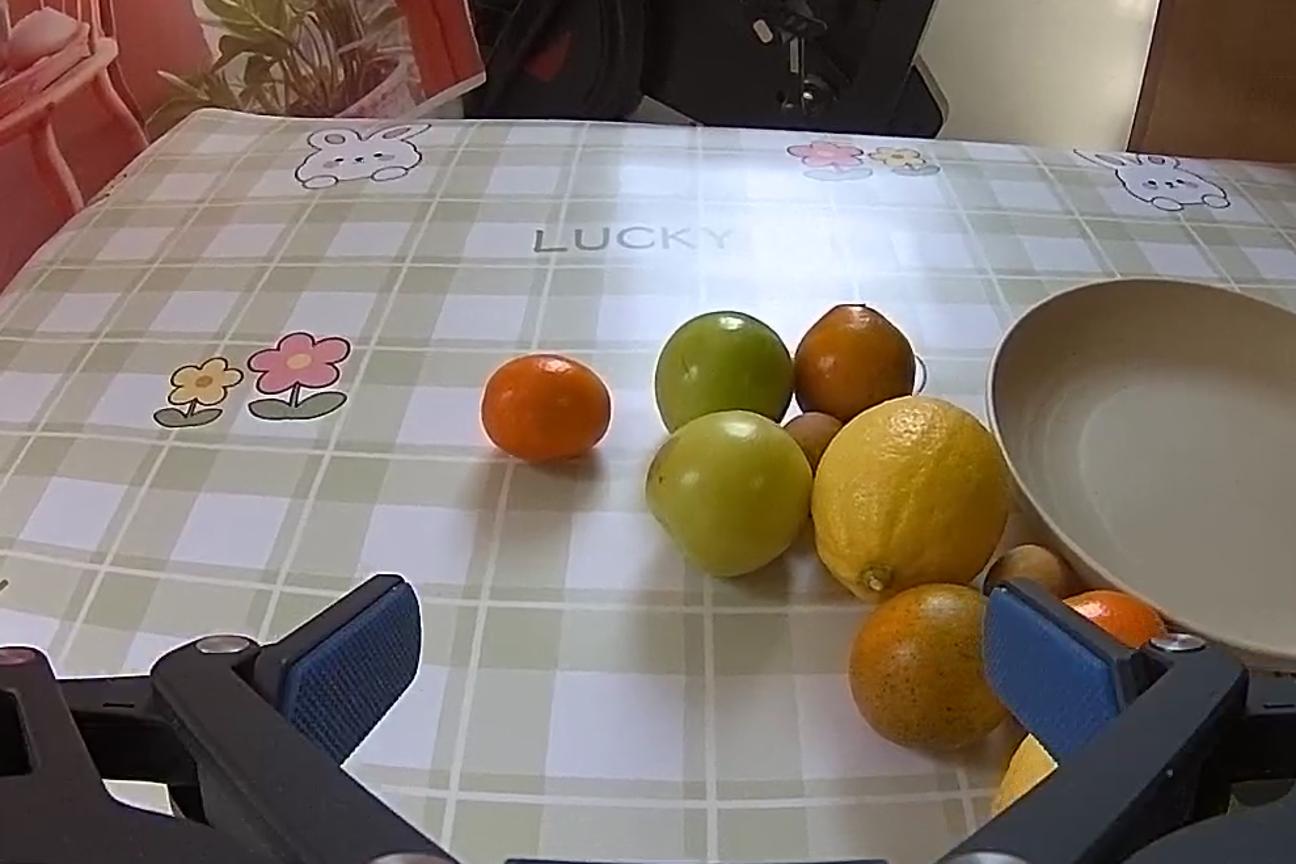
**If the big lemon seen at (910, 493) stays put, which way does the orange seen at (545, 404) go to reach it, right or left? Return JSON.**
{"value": "right"}

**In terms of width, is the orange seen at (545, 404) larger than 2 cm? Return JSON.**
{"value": true}

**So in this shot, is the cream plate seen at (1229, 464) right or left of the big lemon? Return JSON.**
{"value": "right"}

